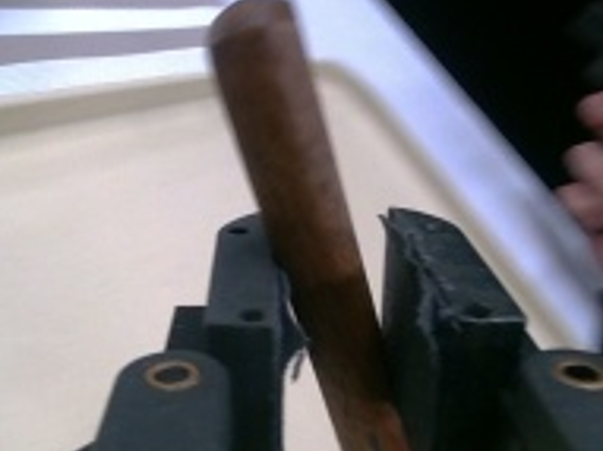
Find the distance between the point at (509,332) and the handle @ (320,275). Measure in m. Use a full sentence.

The Euclidean distance from the point at (509,332) to the handle @ (320,275) measures 0.028 m.

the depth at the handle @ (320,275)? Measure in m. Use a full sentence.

Seen from the camera, the handle @ (320,275) lies at a depth of 0.095 m.

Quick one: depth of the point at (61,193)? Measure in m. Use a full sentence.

The distance between the lens and the point at (61,193) is 0.180 m.

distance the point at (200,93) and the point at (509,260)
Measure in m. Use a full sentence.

The 3D distance between the point at (200,93) and the point at (509,260) comes to 0.206 m.

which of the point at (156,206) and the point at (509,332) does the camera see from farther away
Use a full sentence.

Between the point at (156,206) and the point at (509,332), the greater distance from the camera belongs to the point at (156,206).

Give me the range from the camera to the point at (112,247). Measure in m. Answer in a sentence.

The distance between the camera and the point at (112,247) comes out to 0.182 m.

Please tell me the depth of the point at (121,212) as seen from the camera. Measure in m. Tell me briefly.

The point at (121,212) sits 0.193 m from the camera.

